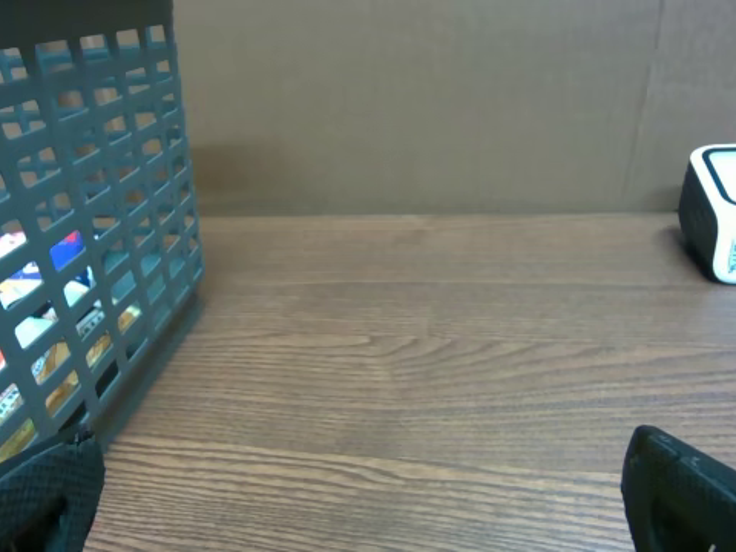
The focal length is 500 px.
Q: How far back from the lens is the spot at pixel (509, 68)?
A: roughly 55cm
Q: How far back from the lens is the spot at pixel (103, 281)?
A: roughly 27cm
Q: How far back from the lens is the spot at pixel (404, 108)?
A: roughly 60cm
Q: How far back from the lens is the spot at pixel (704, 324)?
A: roughly 40cm
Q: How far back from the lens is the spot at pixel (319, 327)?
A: roughly 44cm
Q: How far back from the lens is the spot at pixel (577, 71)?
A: roughly 54cm
